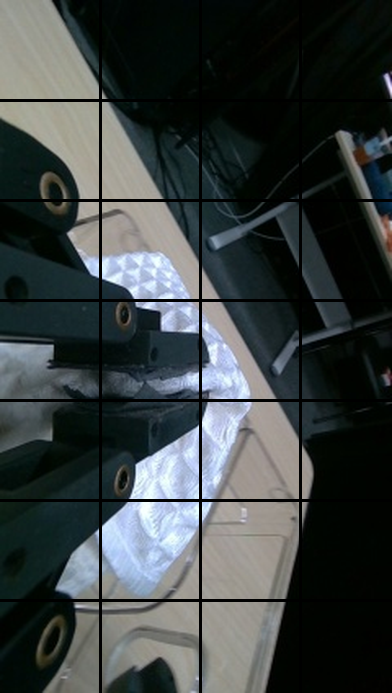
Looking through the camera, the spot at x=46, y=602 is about 5.6 cm away.
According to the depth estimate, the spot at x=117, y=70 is 145.1 cm from the camera.
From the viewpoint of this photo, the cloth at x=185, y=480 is 11.6 cm away.
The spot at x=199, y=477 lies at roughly 11.9 cm from the camera.
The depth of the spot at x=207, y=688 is 32.3 cm.
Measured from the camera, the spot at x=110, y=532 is 9.8 cm away.
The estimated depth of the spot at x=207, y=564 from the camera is 36.5 cm.
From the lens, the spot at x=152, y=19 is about 130.4 cm away.
